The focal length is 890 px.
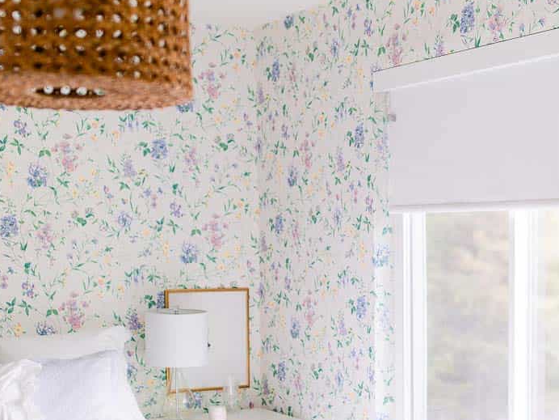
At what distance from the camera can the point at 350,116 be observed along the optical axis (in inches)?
152

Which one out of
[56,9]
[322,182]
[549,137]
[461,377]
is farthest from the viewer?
[322,182]

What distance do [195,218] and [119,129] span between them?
558mm

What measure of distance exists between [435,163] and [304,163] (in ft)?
3.19

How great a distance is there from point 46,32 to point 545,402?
2.35m

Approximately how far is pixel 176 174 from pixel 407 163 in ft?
4.45

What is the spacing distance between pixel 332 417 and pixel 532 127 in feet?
5.62

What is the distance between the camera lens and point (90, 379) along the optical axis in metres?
3.59

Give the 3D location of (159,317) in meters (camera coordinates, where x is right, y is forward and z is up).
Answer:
(-0.53, 4.05, -0.48)

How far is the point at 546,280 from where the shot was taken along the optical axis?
3.23 metres

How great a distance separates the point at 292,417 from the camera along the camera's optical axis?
420 centimetres

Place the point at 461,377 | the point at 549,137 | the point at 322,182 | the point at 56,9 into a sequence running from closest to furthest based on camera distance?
the point at 56,9 → the point at 549,137 → the point at 461,377 → the point at 322,182

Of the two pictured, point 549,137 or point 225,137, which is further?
point 225,137

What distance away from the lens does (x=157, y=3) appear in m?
1.71

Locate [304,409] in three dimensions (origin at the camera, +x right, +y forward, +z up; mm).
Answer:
(121, 4191, -937)

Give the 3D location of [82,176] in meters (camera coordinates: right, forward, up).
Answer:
(-0.90, 4.22, 0.15)

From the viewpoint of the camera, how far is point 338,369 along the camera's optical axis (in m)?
3.95

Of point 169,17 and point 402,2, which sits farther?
point 402,2

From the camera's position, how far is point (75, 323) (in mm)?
4188

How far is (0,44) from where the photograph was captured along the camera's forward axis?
1.63 m

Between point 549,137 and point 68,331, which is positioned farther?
point 68,331

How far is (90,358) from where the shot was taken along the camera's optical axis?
368cm

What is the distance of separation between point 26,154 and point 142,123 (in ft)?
1.81
